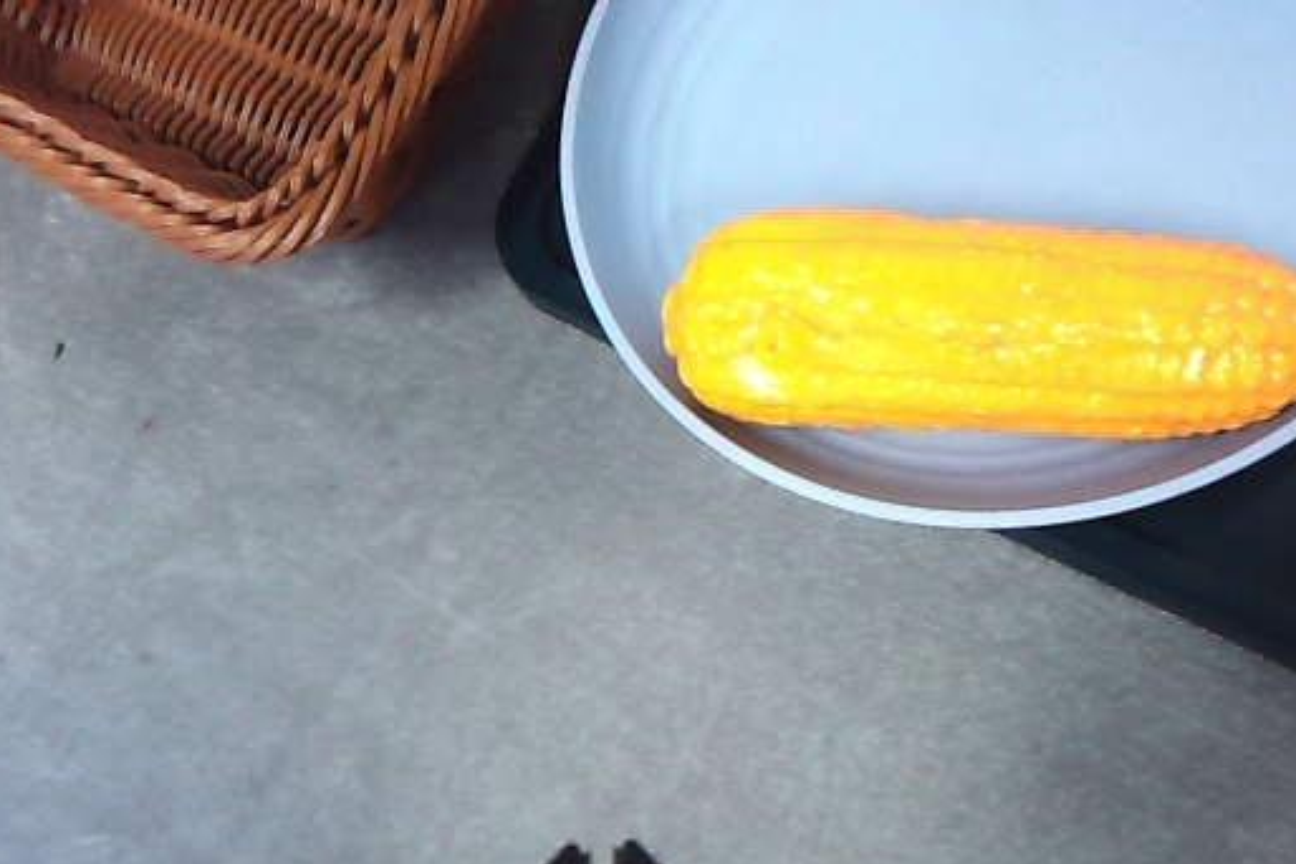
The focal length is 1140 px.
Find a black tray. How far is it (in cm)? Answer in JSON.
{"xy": [1264, 557], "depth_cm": 25.3}
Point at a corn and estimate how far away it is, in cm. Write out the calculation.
Position in the image: (809, 317)
Edge pixels: (1011, 428), (1019, 226)
Apparent span = sqrt((1019 - 1011)^2 + (428 - 226)^2) = 202 px
Real span: about 4.2 cm
Distance from the camera = focal length * real span / apparent span = 1140 * 4.2 / 202 = 23.7 cm
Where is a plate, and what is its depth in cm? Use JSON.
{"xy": [1213, 120], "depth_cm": 27.1}
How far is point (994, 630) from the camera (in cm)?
26.7
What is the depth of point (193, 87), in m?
0.34
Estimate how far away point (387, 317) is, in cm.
32.8
